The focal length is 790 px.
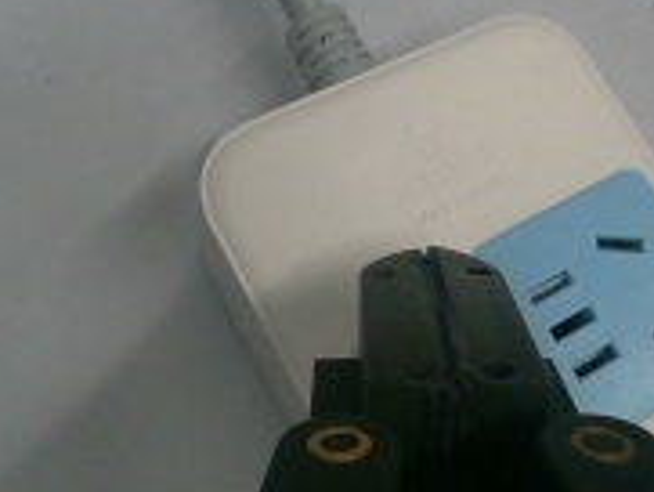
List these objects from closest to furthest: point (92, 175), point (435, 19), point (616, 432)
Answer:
point (616, 432), point (92, 175), point (435, 19)

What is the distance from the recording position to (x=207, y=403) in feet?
0.44

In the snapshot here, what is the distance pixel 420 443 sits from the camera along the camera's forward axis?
0.256ft

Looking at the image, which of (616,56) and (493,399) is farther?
(616,56)

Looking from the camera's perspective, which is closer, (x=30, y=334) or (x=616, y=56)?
(x=30, y=334)

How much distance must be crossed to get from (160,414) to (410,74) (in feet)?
0.23

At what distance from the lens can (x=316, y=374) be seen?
0.09m

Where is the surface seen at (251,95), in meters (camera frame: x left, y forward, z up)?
(0.014, 0.151, 0.029)

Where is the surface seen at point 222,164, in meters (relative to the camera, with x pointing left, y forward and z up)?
(0.016, 0.119, 0.012)

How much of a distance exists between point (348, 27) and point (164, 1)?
0.04 metres

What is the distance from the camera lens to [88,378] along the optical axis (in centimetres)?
13.2

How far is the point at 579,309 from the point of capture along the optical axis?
0.12 m

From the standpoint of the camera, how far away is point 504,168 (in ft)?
0.41

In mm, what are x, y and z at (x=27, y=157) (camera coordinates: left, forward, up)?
(53, 142, 16)

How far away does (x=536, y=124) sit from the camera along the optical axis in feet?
0.41

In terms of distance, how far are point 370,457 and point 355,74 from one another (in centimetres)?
8.1

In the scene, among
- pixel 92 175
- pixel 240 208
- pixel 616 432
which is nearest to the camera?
pixel 616 432

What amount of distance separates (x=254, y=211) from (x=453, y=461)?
0.175 ft

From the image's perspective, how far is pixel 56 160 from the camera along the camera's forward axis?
0.467 feet

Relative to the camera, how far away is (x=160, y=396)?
0.13m

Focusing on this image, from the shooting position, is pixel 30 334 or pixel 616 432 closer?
pixel 616 432

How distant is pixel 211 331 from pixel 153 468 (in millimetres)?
25

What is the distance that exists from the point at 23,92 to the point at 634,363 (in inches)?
4.53
